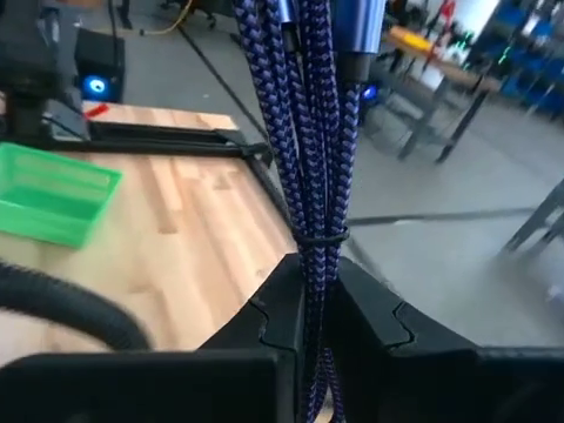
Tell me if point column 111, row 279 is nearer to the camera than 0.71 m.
yes
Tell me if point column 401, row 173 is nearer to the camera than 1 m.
no
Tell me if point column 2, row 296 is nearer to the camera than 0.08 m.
no
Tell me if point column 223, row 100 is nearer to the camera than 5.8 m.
yes
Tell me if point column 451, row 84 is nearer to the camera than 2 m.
no
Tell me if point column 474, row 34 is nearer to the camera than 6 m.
yes
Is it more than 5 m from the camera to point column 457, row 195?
no
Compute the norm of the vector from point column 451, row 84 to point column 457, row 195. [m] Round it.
1.0 m
